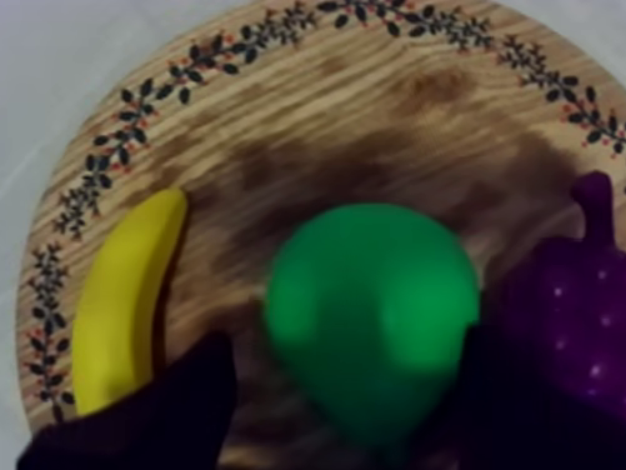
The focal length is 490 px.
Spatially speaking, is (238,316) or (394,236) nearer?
(394,236)

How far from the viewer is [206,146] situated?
0.192 m

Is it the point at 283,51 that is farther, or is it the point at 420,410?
the point at 283,51

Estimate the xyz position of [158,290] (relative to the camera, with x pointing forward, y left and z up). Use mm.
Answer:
(173, 57, -20)

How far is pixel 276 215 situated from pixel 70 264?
0.301 ft

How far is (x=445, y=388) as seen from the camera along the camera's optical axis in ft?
0.419

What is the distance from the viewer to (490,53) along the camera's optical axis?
183 millimetres

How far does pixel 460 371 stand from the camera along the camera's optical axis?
0.127m

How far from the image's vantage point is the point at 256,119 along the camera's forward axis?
0.630 feet

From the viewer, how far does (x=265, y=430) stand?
0.174m

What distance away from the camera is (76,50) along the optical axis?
215 millimetres

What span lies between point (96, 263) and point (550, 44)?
0.201m

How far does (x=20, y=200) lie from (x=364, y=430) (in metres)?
0.188

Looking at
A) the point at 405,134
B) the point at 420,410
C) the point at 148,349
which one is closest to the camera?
the point at 420,410

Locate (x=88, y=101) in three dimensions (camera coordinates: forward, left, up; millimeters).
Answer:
(208, 109, 63)

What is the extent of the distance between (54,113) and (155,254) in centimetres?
10.6

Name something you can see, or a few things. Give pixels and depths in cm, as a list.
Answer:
- banana (120, 306): 15.5 cm
- pear (370, 300): 12.5 cm
- wooden board (432, 99): 18.5 cm

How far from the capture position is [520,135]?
17.8cm
